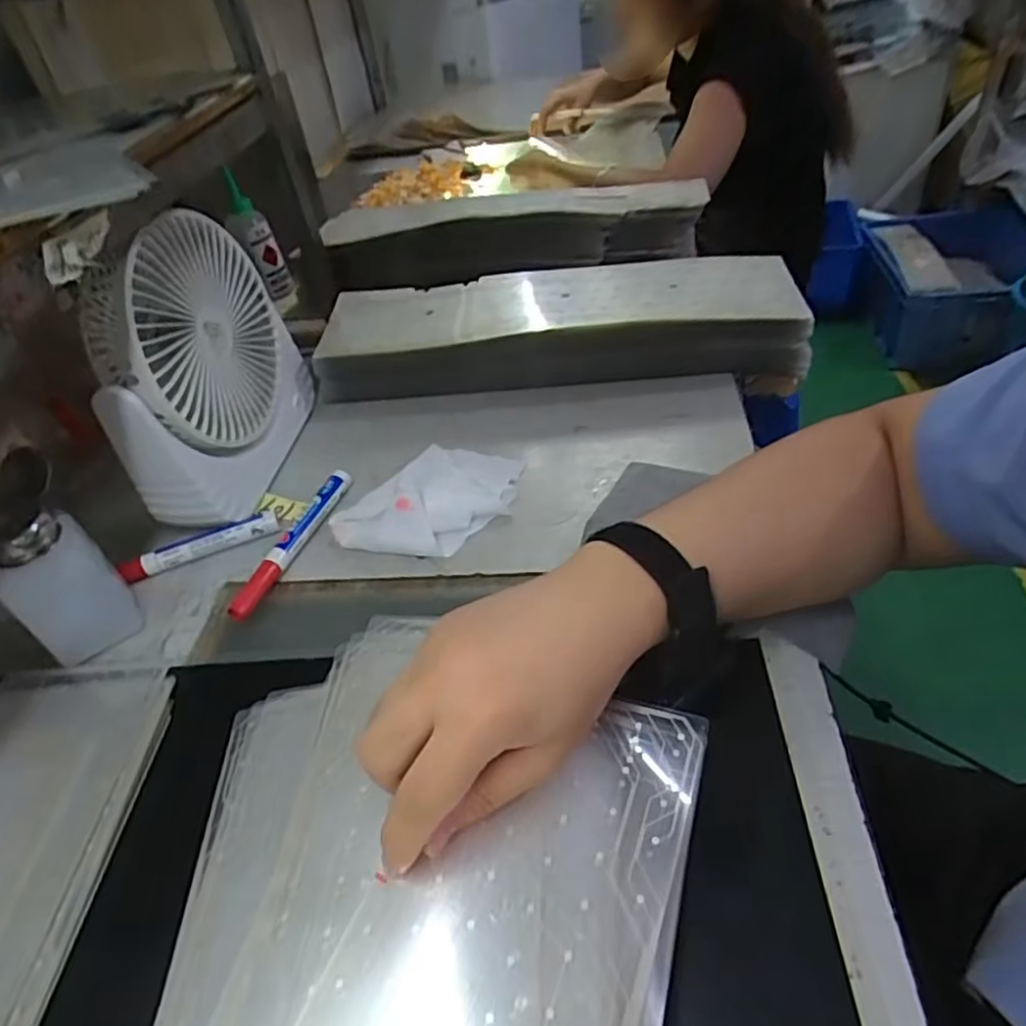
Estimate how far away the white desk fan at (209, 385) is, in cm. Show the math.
Opposite edges: (126, 250), (259, 504)
True size ~ 21.7 cm
Size in pixels = sqrt((259 - 126)**2 + (504 - 250)**2) = 287 px
Focal length ~ 660 px
Distance from the camera = focal length * true size / size in pixels = 660 * 21.7 / 287 = 49.9 cm
